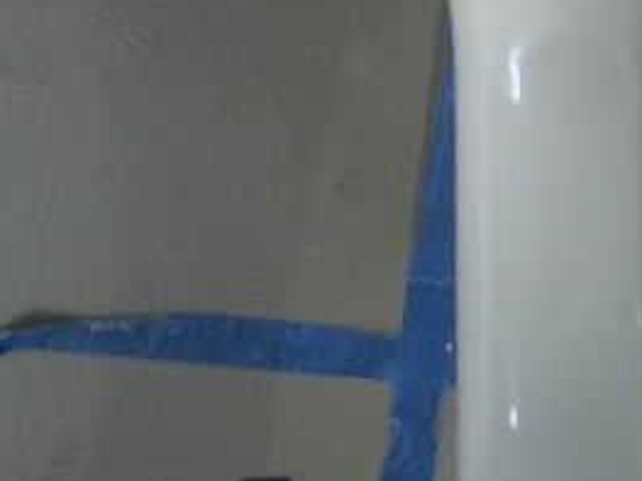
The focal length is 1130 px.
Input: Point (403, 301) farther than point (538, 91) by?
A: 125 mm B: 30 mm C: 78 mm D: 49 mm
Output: C
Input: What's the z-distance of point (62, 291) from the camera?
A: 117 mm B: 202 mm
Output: B
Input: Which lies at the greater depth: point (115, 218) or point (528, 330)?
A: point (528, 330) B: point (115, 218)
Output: B
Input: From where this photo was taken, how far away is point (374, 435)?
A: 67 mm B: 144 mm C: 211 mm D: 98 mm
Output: C
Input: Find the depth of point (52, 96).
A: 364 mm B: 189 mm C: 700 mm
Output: B
